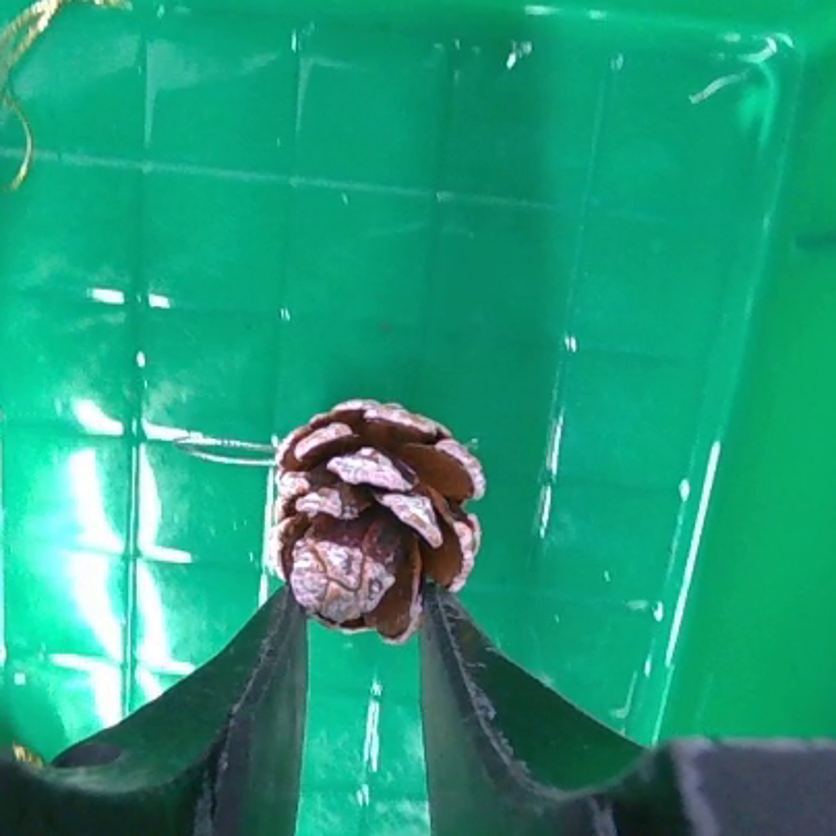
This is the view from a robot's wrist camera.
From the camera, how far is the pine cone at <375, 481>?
About 12.9 cm.
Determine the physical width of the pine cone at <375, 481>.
About 3.4 cm.
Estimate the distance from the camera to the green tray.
About 14.8 cm.
